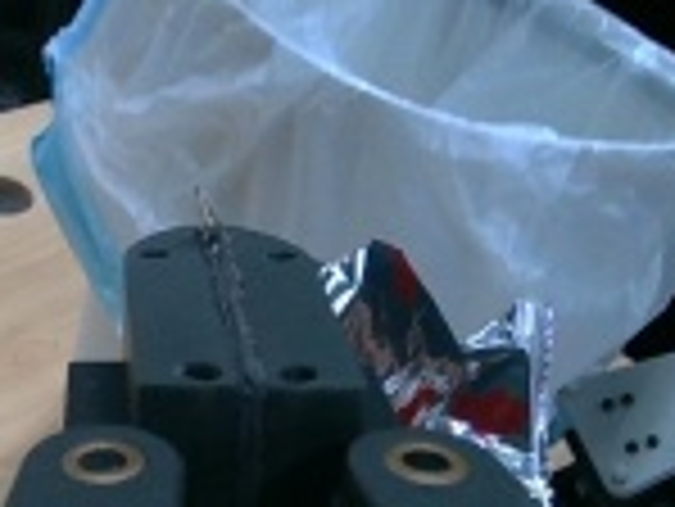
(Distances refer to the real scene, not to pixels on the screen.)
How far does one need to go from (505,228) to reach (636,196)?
0.169 feet

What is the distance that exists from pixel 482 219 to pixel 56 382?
283 mm

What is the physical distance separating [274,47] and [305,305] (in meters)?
0.192

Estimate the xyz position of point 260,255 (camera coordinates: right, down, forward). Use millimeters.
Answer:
(-10, 0, 127)

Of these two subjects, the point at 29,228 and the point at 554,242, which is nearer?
the point at 554,242

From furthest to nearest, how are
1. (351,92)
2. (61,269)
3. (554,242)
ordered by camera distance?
(61,269)
(554,242)
(351,92)

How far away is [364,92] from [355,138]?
0.013 metres

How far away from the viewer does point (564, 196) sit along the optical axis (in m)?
0.291

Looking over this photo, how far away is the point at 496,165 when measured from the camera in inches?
10.91

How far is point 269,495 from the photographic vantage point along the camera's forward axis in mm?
89

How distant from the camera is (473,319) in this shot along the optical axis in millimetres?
293

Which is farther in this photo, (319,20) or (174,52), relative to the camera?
(319,20)

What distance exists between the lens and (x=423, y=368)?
6.42 inches

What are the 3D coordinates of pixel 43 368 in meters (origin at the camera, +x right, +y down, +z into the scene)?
(-0.152, 0.060, 0.491)

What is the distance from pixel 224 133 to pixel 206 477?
22.5 centimetres

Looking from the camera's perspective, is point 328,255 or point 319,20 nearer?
point 328,255

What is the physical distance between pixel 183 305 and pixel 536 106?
1.127ft

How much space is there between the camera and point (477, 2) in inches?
18.03

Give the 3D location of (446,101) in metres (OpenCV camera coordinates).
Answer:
(0.045, -0.065, 0.449)

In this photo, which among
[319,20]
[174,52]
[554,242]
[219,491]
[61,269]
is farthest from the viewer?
[61,269]

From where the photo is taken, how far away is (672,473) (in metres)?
0.357

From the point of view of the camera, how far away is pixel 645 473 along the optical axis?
0.354 meters

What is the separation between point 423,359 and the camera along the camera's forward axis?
164mm
